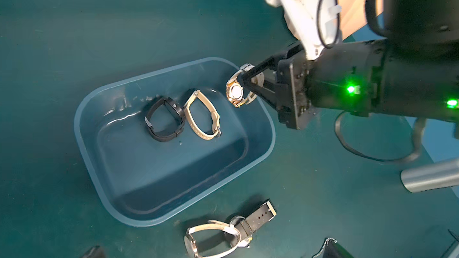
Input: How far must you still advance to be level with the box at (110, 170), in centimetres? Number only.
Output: 15.7
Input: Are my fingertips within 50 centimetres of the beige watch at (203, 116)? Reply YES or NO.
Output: YES.
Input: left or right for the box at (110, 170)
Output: left
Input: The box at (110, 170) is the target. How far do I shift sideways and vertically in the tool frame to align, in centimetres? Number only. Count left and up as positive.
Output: 13.3, -9.0
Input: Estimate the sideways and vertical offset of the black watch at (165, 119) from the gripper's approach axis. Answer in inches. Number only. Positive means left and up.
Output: 2.9, -2.3
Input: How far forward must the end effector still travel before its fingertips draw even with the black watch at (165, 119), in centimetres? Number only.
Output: 22.7
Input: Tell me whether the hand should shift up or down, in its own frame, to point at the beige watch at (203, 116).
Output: down
